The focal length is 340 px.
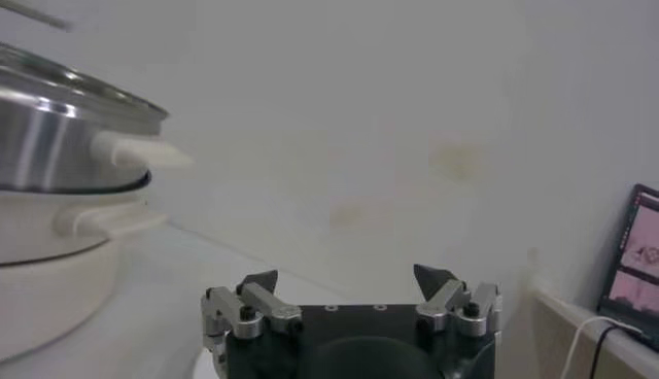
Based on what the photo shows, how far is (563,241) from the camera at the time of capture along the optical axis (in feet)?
2.12

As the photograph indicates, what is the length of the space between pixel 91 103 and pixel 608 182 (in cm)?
79.9

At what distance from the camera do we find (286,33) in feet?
2.01

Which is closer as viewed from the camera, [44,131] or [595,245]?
[44,131]

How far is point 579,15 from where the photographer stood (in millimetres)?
598

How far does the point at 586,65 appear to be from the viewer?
1.993ft

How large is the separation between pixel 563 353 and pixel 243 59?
756 mm

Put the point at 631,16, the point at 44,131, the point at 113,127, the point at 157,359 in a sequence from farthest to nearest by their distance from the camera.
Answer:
the point at 631,16 → the point at 157,359 → the point at 113,127 → the point at 44,131

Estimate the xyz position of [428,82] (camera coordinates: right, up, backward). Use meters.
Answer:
(0.174, 0.203, -0.608)

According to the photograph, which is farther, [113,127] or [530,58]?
[530,58]

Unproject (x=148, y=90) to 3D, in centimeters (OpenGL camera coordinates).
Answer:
(-34.1, 19.6, -62.6)

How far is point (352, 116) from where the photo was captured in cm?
61.5

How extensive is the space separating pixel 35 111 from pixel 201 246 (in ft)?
1.39

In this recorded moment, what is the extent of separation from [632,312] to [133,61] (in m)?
1.03

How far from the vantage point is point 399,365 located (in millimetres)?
123

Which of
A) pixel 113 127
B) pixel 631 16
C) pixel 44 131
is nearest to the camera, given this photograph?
pixel 44 131

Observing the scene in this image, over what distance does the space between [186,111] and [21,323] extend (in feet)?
1.50

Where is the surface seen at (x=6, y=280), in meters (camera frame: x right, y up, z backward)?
(-0.222, -0.058, -0.229)

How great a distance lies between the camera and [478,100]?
0.61 meters

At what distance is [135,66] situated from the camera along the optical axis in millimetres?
624

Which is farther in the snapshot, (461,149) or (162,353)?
(461,149)

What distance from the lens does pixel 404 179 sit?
628 mm

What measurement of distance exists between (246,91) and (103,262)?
41.2cm
